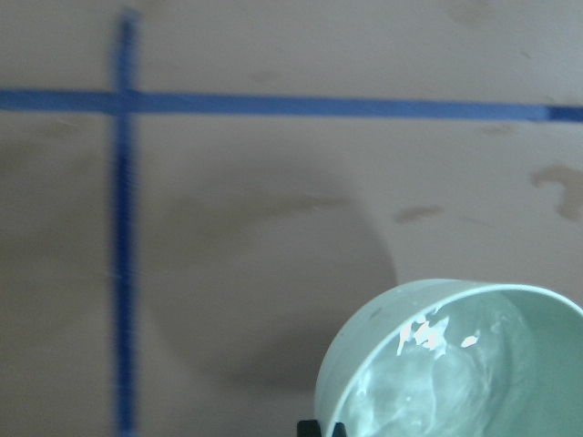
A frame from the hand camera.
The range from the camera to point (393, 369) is 18.9 centimeters.
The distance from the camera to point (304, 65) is 20.6 centimeters.
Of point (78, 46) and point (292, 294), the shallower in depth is point (78, 46).
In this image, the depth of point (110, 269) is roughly 19.5 centimeters.
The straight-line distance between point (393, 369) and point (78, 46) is 19.7 centimeters.
